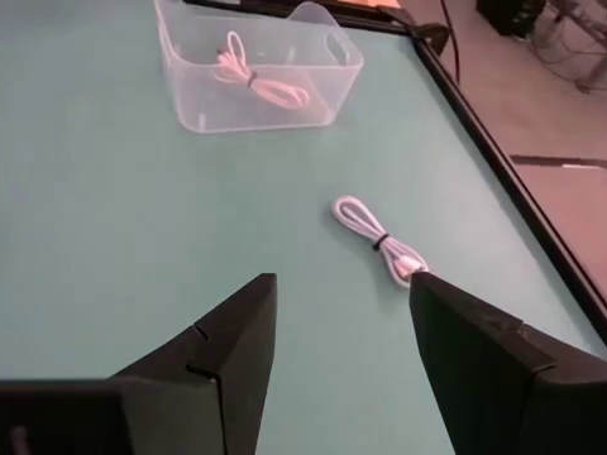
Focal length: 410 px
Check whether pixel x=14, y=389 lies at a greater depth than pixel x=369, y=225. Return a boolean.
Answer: False
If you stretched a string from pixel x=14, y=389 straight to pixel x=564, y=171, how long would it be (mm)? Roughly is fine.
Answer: 2457 mm.
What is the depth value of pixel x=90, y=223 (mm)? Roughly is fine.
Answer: 322 mm.
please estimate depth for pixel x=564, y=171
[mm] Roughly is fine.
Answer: 2060 mm.
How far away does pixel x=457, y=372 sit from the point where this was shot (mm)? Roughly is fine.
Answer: 81 mm.
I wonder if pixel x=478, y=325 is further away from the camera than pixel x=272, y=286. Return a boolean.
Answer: False
